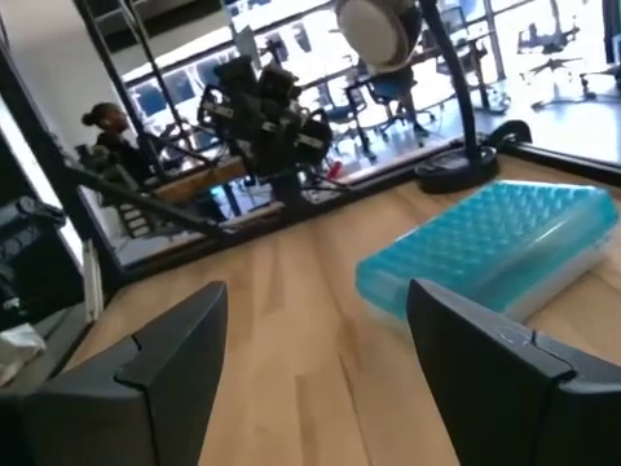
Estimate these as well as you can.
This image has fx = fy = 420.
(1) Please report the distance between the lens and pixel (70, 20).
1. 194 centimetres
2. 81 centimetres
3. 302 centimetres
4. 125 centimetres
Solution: 3.
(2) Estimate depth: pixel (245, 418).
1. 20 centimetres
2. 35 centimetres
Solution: 2.
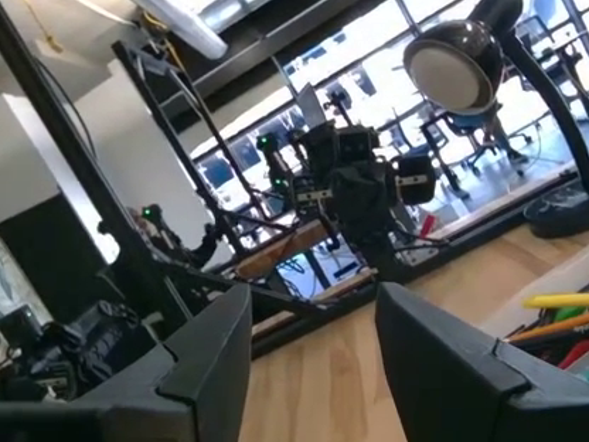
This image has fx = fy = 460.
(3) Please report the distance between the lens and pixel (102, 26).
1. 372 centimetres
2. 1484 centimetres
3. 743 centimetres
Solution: 1.
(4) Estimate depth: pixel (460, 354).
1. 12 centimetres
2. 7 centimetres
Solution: 2.
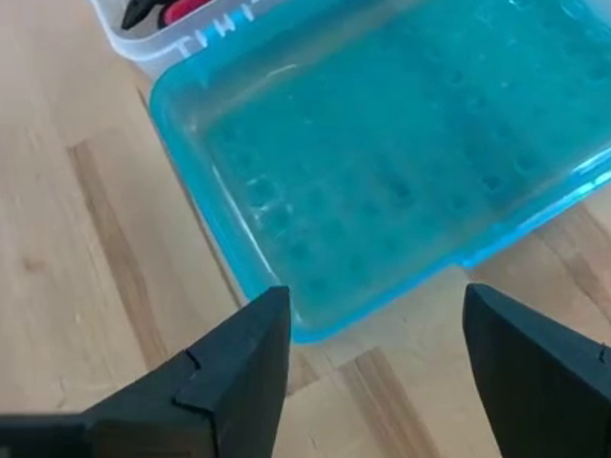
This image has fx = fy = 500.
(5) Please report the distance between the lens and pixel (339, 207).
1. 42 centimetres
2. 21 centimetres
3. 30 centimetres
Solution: 2.
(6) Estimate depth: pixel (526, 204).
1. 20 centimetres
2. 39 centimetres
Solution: 1.
